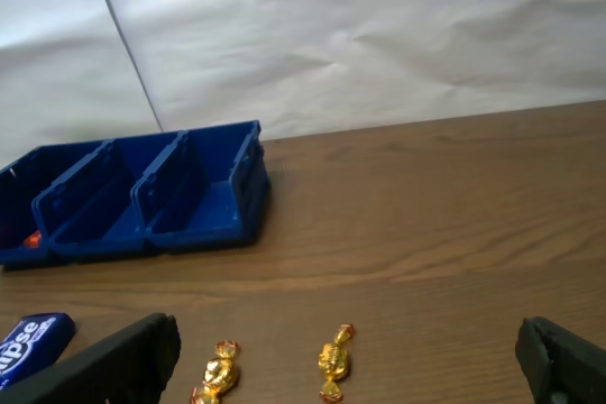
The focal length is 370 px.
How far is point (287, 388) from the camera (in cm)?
25.4
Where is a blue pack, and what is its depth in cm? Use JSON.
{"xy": [33, 346], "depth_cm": 27.7}
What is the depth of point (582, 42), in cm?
53.3
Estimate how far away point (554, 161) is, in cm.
46.2
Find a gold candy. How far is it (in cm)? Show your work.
Position in the image: (334, 363)
Edge pixels: (319, 361), (349, 365)
Span in pixels = √((349 - 319)² + (365 - 361)²) = 30 px
True span ≈ 2.1 cm
Distance = focal length × true span / span in pixels = 370 × 2.1 / 30 = 25.9 cm
